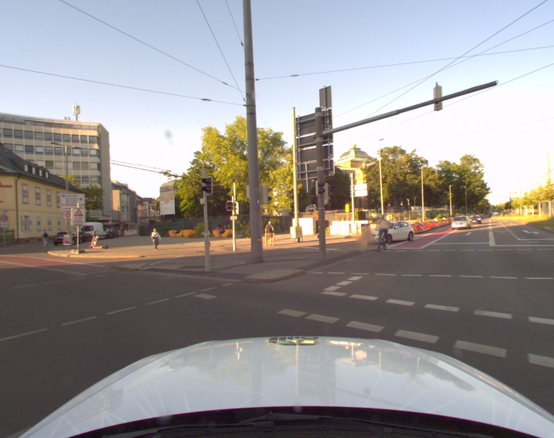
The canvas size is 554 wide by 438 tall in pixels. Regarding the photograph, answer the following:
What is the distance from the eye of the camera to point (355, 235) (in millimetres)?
27186

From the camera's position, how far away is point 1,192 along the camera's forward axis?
39.2 m

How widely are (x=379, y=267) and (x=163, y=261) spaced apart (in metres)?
10.9

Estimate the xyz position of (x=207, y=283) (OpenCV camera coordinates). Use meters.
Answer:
(-1.86, 1.72, 8.31)

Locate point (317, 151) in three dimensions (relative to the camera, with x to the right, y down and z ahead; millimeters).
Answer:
(1729, -2767, 12583)

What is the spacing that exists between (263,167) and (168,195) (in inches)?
740

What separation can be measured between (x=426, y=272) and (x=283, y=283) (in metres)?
4.02

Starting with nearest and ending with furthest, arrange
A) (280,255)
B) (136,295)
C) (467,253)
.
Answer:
(136,295) → (467,253) → (280,255)

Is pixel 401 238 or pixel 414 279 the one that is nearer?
pixel 414 279

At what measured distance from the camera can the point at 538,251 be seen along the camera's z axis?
1126 cm

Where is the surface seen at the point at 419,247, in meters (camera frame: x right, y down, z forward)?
(7.38, 1.45, 15.41)

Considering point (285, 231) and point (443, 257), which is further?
point (285, 231)

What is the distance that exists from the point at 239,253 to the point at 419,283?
13.0 metres

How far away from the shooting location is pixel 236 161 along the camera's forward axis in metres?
52.9

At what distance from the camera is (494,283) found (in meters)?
6.56

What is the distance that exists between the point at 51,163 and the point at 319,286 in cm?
8649

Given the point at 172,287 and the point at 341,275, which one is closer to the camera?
the point at 172,287

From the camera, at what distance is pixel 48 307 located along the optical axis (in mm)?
6548

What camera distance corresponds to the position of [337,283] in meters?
7.35

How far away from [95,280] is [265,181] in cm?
5608

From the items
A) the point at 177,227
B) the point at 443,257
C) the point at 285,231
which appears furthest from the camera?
the point at 177,227

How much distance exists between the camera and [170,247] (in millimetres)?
27239

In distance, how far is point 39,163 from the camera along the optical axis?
238ft
